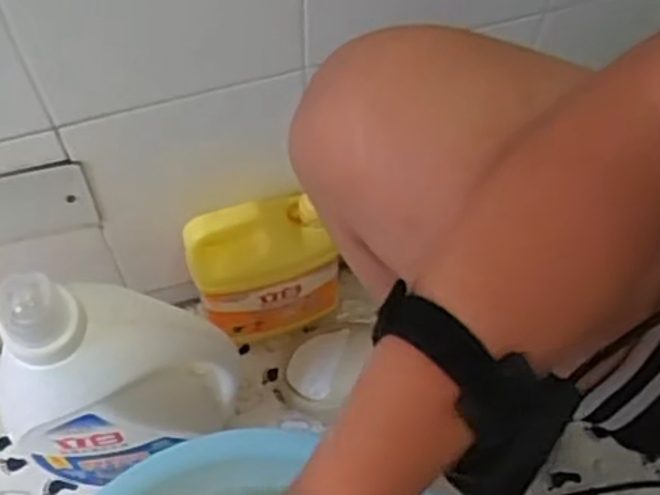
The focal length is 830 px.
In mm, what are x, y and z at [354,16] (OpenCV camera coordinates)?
(18, -180, 653)

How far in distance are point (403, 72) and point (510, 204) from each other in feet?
0.349

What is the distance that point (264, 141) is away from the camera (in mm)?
756

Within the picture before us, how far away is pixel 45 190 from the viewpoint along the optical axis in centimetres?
69.8

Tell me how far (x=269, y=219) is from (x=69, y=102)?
223 millimetres

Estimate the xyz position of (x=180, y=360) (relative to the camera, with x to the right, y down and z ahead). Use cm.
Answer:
(-12.2, 9.2, 66.8)

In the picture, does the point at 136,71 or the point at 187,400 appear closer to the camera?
the point at 136,71

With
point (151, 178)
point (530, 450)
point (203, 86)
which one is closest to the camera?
point (530, 450)

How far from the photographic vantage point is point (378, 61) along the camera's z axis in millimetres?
442

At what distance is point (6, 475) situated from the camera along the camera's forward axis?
847 mm

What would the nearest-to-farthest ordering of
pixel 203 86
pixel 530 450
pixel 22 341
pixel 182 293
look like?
pixel 530 450 → pixel 22 341 → pixel 203 86 → pixel 182 293

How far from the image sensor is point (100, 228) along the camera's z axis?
0.771 meters

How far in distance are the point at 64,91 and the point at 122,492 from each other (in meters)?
0.302

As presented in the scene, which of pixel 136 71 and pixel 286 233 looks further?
pixel 286 233

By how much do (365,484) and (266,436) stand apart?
0.967 feet

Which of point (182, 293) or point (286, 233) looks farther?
point (182, 293)

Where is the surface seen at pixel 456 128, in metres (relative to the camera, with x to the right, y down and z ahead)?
(0.063, -0.060, 0.428)

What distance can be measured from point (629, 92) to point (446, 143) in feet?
0.298

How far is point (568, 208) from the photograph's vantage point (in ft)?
1.218

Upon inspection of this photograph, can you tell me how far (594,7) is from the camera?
2.327 ft

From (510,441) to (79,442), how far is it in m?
0.441

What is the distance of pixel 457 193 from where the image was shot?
429mm

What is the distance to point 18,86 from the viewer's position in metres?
0.591
